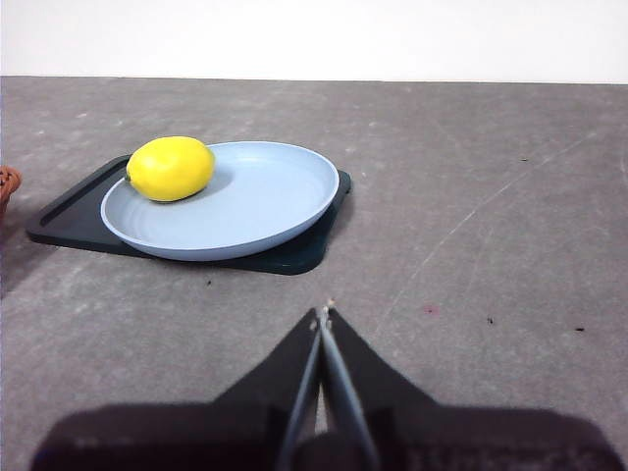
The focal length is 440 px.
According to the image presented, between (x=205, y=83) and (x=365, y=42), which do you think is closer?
(x=365, y=42)

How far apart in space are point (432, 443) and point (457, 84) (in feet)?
2.38

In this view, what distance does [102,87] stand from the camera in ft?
2.53

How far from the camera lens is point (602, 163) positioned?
1.496ft

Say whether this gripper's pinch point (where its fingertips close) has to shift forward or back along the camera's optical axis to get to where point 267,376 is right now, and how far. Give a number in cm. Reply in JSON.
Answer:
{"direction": "back", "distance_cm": 3.5}

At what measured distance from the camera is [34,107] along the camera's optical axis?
27.28 inches

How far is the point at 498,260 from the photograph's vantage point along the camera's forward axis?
332 millimetres

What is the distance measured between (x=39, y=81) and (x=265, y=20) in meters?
0.45

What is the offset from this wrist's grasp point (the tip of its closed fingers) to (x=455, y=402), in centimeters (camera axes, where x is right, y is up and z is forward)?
(7.0, -6.0, 11.3)

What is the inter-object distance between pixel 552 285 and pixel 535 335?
5.3cm

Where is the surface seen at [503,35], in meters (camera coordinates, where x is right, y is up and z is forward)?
(0.275, 0.300, 0.672)

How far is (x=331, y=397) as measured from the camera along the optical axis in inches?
4.22

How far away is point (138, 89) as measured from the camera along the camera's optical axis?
0.75m

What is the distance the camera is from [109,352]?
27.6cm

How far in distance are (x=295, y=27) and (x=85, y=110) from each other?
0.35 m

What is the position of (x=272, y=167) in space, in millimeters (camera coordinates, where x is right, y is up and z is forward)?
(-51, 69, 453)

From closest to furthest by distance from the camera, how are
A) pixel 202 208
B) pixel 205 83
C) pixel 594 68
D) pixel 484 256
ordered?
pixel 484 256, pixel 202 208, pixel 594 68, pixel 205 83

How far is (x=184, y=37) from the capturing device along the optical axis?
0.77 meters

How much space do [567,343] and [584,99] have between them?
49.0 cm

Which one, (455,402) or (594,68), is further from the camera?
(594,68)

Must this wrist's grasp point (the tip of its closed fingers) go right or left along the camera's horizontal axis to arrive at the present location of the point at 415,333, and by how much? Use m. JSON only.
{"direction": "right", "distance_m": 0.058}

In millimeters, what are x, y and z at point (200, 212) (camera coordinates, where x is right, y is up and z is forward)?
(-107, 19, 392)

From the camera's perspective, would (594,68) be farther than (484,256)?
Yes

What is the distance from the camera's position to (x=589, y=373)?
24.7cm

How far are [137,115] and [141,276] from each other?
38.9 cm

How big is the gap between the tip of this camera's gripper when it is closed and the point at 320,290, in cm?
19.2

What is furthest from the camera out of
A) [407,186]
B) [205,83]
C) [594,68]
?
[205,83]
